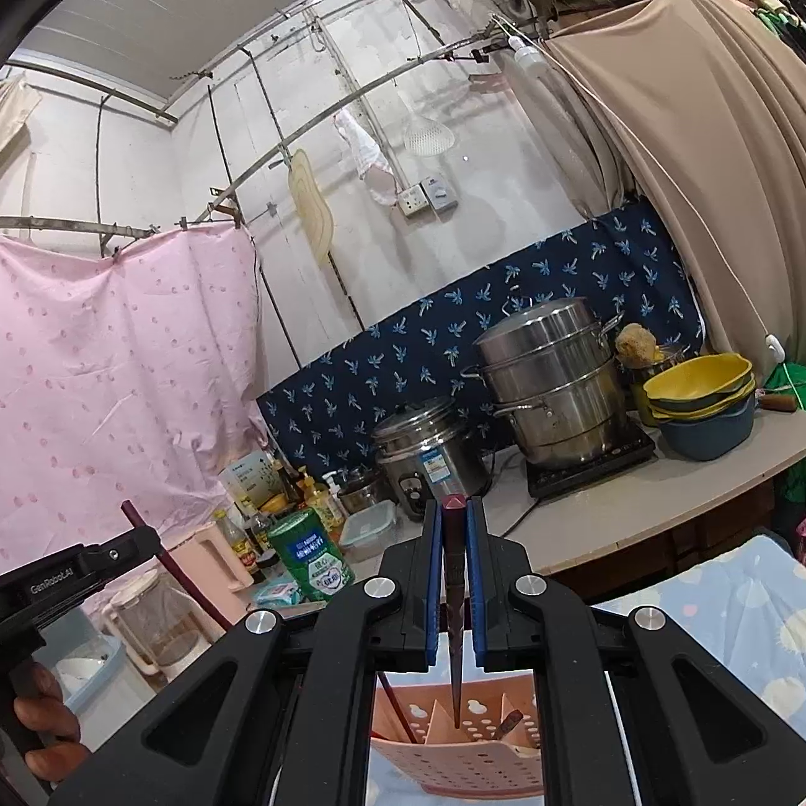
Operator: To set a cup down as far from the steel steamer pot at [550, 371] as possible, which side of the image should it go on, left or right?
A: right
B: left
Robot: B: left
Operator: Of the left or right border of the picture, which does the blue planet-print cloth at [749, 606] sit away from?
A: right
B: left
Robot: B: left
